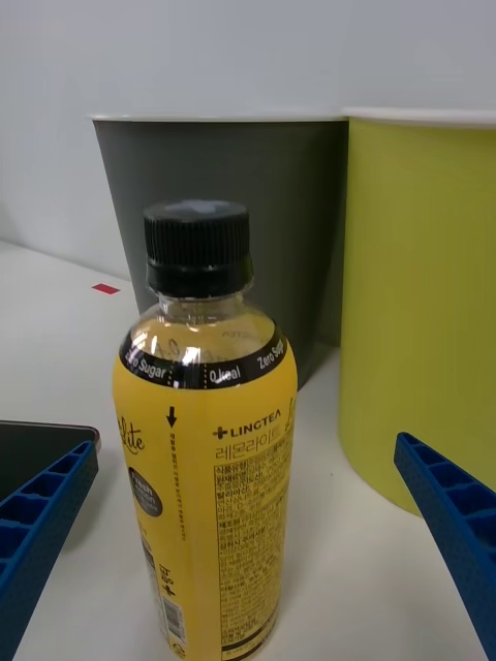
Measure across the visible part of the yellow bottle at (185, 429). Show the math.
Real size ~ 5.7 cm
Opposite edges: (119, 429), (292, 429)
Apparent size = 292 - 119 = 173 px
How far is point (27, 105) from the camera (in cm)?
58.6
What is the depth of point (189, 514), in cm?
13.0
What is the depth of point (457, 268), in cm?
17.1
